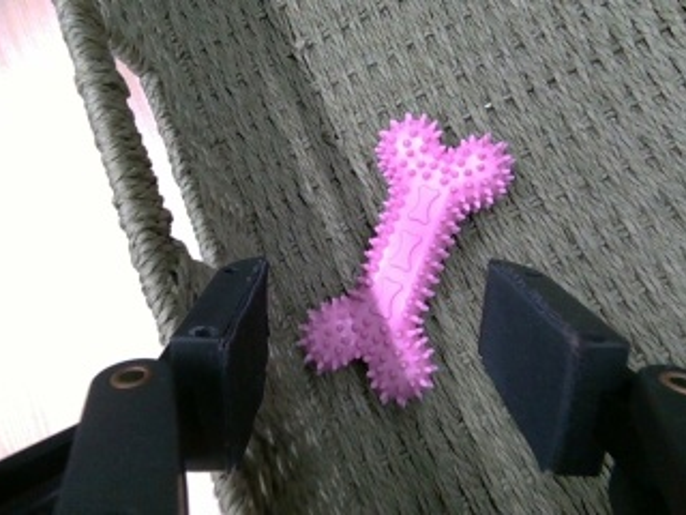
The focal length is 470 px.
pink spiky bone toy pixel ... (406, 262)
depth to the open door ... No open door in view.
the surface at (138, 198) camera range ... 114mm.
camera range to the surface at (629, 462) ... 68mm.
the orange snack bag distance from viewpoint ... Not in frame.
